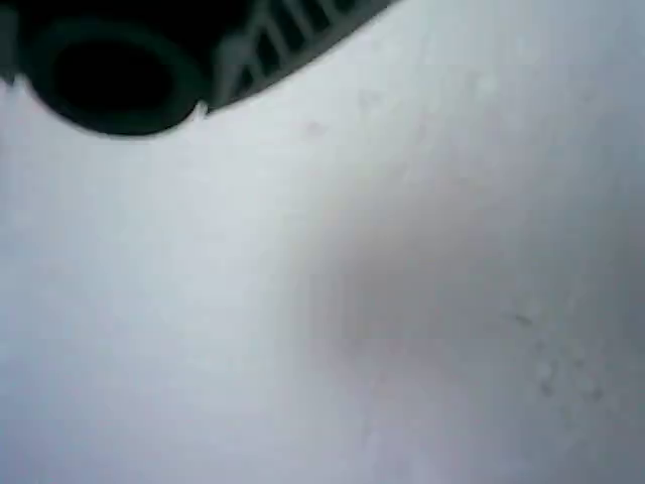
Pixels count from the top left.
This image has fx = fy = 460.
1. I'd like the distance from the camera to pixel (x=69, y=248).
7.8 in
